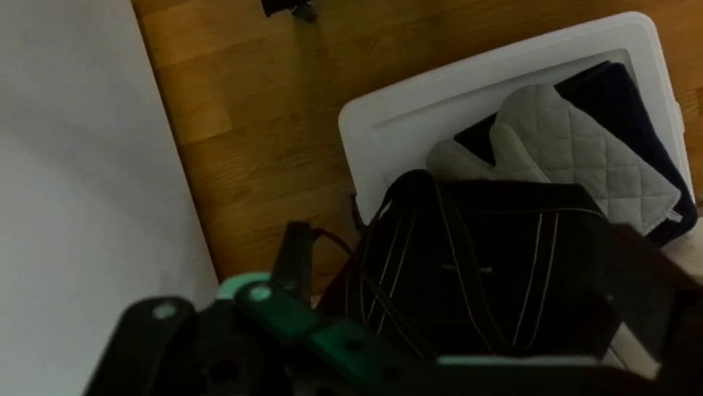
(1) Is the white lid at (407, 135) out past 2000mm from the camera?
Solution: No
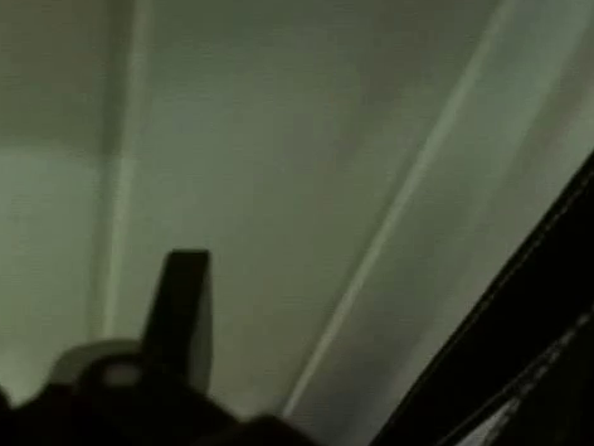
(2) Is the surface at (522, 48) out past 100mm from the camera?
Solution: Yes
